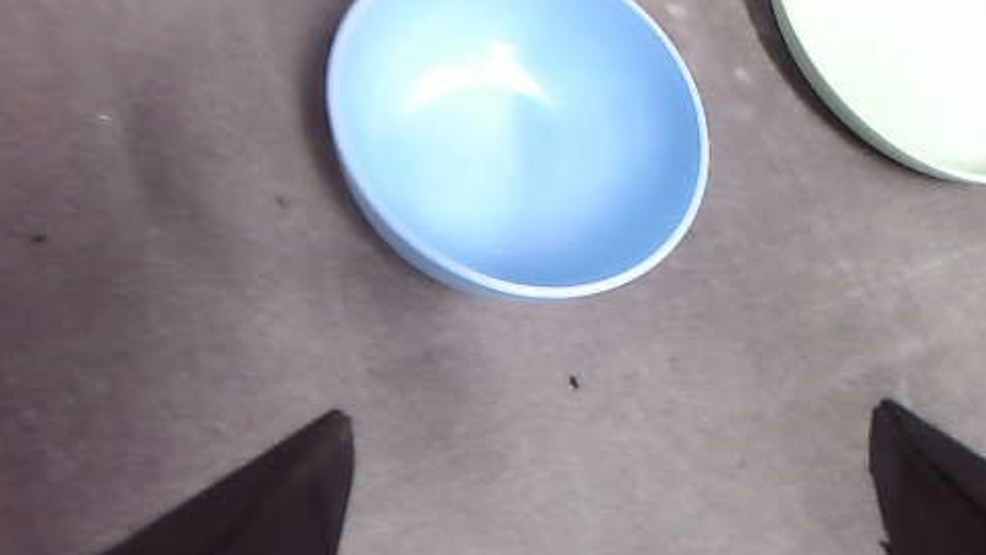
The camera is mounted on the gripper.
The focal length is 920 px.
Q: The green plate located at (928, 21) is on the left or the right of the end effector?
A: To line up with the green plate located at (928, 21), the gripper must shift right.
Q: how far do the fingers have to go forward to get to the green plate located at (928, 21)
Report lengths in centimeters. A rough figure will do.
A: Moving straight along its axis, the tool tip reaches the level of the green plate located at (928, 21) after 40 centimeters.
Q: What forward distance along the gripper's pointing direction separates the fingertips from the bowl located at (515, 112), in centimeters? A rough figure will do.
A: The along-axis distance from the fingertips to the bowl located at (515, 112) works out to 26 centimeters.
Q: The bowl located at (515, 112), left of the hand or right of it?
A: To line up with the bowl located at (515, 112), the gripper must shift left.
